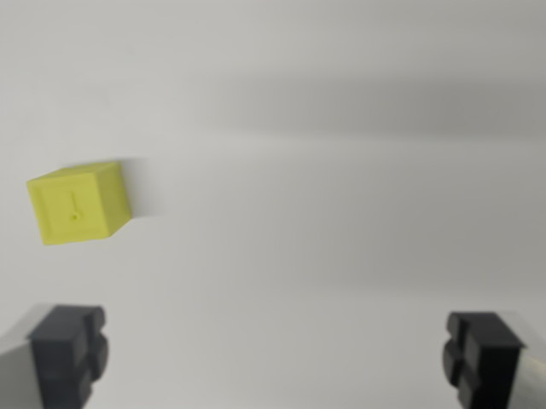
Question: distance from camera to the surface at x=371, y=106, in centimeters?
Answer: 37.4 centimeters

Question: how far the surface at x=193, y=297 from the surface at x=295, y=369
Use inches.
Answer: 5.0 inches

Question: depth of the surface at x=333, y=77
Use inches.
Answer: 14.5 inches

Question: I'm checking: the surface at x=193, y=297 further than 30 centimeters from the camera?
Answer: yep

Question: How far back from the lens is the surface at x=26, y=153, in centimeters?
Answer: 38.0 centimeters

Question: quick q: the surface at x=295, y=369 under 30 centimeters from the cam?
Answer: nope

